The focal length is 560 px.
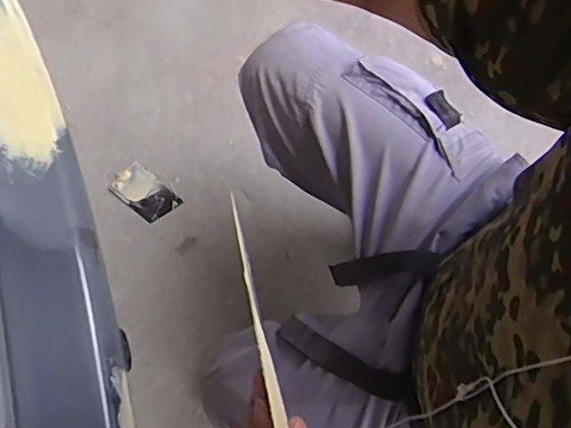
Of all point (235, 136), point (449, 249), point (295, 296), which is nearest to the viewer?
point (449, 249)

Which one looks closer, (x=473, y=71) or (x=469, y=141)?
(x=473, y=71)

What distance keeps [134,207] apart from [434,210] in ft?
1.953

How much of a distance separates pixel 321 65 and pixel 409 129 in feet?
0.424

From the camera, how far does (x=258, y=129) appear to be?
28.58 inches

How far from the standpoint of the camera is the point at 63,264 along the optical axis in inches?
17.33

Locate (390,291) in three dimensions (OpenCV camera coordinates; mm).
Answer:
(122, 90, 656)

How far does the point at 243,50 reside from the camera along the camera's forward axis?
1.109 meters

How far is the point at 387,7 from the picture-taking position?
0.390 metres

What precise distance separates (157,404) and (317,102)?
570 millimetres

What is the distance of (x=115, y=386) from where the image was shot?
0.423 metres

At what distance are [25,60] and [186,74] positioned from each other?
0.637 m

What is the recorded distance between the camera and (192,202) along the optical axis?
41.06 inches

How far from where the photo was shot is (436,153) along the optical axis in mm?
645

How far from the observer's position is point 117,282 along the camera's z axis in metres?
0.993

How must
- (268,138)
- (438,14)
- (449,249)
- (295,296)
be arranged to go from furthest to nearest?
(295,296), (268,138), (449,249), (438,14)

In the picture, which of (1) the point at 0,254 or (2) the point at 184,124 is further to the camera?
(2) the point at 184,124

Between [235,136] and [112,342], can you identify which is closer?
[112,342]

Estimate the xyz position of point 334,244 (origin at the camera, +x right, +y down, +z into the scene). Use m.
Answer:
(0.088, 0.056, 1.019)

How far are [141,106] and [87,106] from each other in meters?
0.108

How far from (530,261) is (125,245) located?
2.709 feet

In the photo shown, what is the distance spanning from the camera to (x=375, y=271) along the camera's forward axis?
67.8cm

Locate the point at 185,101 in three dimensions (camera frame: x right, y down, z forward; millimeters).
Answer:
(-195, -220, 1097)
